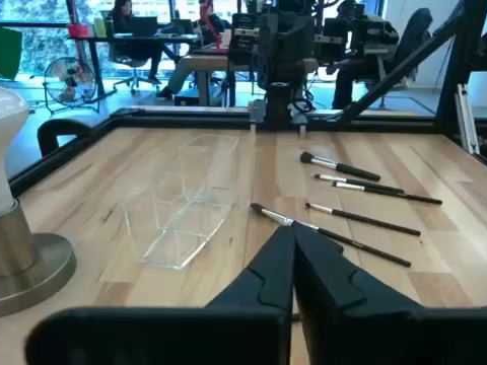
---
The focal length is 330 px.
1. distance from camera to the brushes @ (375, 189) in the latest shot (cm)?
46.1 cm
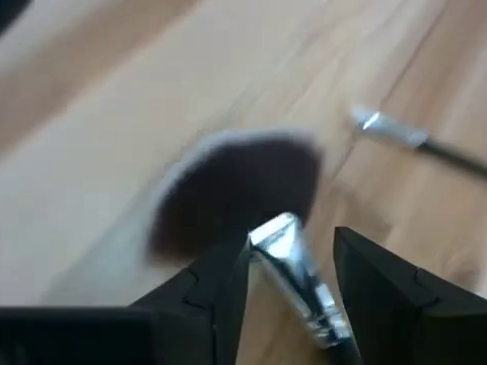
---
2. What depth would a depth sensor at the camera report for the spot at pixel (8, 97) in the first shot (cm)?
27.3 cm
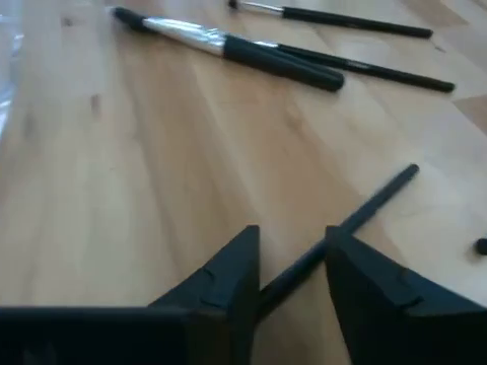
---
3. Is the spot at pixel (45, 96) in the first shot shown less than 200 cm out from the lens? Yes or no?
no
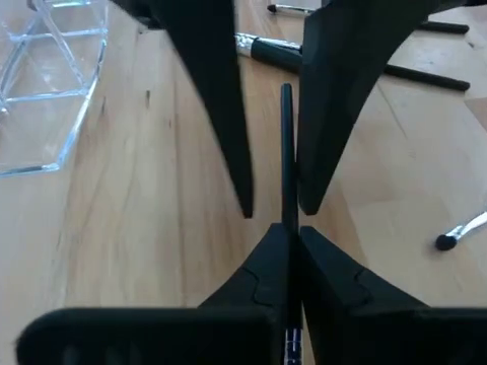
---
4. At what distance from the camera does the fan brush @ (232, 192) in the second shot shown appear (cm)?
13.4 cm
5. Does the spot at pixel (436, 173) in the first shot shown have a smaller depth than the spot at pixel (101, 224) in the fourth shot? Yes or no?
no
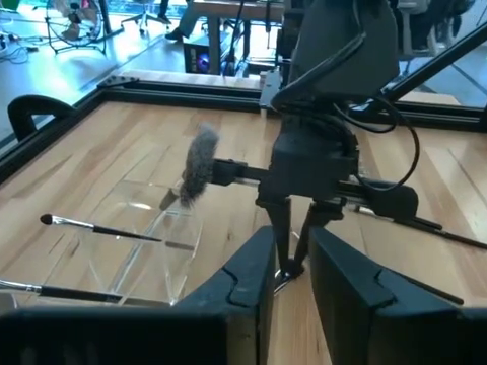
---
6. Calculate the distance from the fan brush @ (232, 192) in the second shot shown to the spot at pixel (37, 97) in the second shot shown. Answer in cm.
8.6 cm
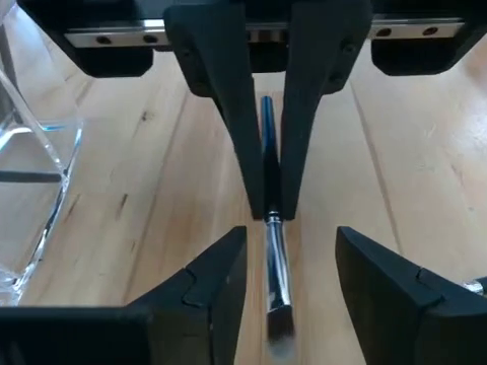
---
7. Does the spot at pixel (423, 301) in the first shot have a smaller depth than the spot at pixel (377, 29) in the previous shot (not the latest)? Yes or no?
no
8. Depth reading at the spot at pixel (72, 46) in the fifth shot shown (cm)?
367.9 cm
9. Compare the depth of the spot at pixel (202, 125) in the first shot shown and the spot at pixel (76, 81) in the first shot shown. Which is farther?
the spot at pixel (76, 81) in the first shot shown
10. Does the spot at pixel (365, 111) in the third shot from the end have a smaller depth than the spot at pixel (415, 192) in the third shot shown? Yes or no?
no
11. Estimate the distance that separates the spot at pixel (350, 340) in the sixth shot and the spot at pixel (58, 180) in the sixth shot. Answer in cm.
17.3 cm
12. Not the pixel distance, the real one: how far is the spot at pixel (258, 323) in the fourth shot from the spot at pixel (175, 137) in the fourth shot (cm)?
15.5 cm
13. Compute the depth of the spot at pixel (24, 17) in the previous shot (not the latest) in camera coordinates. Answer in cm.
368.3 cm
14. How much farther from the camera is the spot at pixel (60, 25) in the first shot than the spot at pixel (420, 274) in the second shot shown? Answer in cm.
358.5 cm
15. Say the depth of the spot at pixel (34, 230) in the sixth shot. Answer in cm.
16.9 cm
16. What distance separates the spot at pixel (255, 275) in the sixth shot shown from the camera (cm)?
14.2 cm
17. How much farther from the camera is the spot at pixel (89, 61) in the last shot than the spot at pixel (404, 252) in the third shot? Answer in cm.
4.5 cm
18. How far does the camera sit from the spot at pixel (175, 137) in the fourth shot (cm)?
18.0 cm
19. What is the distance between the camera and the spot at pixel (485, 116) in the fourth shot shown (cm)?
17.2 cm
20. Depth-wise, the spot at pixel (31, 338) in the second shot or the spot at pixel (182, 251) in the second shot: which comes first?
the spot at pixel (31, 338) in the second shot
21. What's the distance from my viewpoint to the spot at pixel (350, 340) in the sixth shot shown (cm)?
12.1 cm
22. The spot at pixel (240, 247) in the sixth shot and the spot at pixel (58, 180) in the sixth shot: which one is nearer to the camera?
the spot at pixel (240, 247) in the sixth shot
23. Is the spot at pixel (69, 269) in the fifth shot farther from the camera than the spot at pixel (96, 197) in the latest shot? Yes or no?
yes
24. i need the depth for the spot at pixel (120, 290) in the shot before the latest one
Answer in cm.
30.0 cm
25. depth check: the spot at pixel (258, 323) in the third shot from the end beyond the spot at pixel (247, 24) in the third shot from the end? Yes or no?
no
